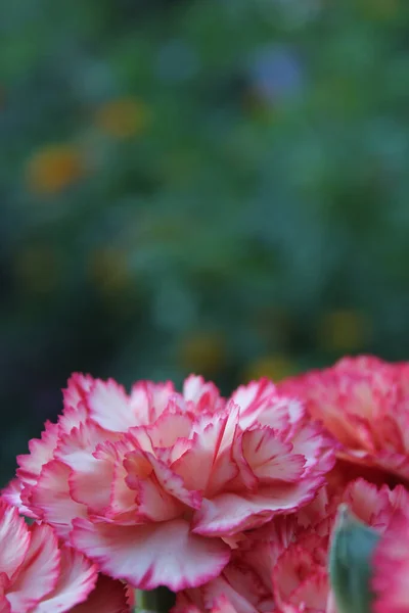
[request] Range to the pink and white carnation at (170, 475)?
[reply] Around 27.4 cm.
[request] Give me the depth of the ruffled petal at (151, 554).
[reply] It's about 27.2 cm away.
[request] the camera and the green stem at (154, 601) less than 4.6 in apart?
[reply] no
